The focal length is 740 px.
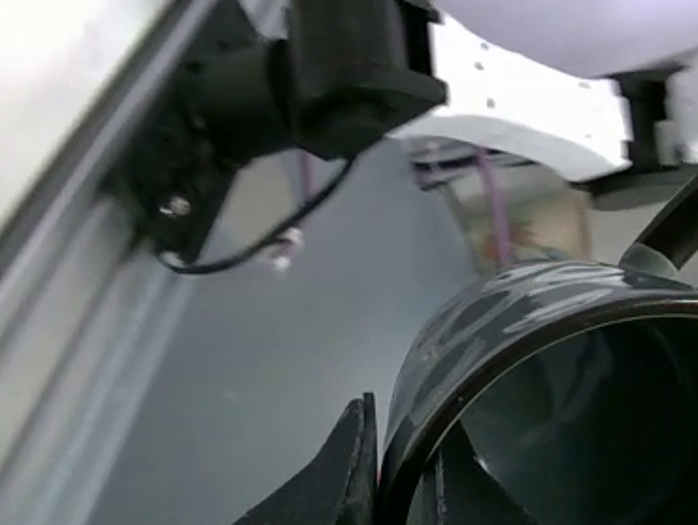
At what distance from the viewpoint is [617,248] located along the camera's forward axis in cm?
94.7

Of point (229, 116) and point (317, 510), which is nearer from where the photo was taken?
point (317, 510)

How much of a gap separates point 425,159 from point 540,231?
0.652ft

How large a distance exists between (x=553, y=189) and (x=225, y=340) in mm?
571

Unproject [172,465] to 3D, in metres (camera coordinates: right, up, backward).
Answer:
(-0.092, -0.106, -0.391)

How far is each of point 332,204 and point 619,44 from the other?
0.321m

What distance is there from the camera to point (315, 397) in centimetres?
53.1

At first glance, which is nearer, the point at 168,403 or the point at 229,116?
the point at 168,403

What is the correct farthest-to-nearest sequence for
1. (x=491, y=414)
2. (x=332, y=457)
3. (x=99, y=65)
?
(x=99, y=65) → (x=491, y=414) → (x=332, y=457)

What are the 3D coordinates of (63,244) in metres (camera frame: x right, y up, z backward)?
(-0.132, 0.007, -0.364)

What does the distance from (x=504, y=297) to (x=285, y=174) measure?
432mm

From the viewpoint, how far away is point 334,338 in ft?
1.873

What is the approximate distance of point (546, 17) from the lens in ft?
2.249

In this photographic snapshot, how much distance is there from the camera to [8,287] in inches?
13.07

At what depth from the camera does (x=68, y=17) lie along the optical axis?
1.311ft

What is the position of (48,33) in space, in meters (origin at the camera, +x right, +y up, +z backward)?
(-0.143, 0.109, -0.385)

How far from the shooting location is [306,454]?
1.652ft

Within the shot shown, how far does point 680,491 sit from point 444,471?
0.089 metres

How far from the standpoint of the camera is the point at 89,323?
367 mm

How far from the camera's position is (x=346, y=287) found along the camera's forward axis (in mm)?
604

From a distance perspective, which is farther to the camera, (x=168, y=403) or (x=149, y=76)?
(x=149, y=76)

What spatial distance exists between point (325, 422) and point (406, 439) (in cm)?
43.9

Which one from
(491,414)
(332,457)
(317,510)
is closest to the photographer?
(317,510)
